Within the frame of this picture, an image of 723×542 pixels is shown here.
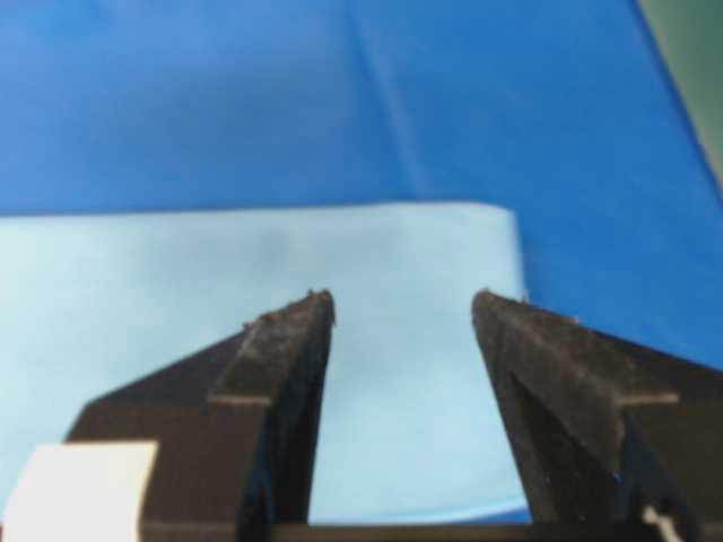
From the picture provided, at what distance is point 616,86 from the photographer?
17.05 inches

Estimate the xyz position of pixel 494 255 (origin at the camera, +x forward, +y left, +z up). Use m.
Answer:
(0.368, -0.069, 0.013)

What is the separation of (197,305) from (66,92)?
0.136 m

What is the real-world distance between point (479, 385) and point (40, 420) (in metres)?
0.188

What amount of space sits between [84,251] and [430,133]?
0.189 meters

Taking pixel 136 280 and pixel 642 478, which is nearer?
pixel 642 478

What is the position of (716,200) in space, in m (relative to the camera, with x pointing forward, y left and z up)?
(0.406, -0.199, 0.045)

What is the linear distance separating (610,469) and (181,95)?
0.327m

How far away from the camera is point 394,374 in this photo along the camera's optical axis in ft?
1.089

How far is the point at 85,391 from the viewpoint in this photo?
0.302 metres

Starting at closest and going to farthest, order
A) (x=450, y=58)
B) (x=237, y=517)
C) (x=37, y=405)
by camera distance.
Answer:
1. (x=237, y=517)
2. (x=37, y=405)
3. (x=450, y=58)

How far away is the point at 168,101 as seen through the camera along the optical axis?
0.371 metres

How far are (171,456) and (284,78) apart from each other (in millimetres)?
342

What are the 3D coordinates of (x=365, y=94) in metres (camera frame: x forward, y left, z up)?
(0.401, -0.005, 0.102)

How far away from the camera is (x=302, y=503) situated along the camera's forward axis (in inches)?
4.65

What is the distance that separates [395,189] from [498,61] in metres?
0.112

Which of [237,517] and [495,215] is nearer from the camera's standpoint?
[237,517]

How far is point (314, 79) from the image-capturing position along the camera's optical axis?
39.8 centimetres

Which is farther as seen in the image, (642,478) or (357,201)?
(357,201)

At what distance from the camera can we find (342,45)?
0.411 meters

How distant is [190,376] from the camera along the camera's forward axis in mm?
96

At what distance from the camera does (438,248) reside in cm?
36.5

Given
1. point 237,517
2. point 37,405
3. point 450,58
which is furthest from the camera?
point 450,58
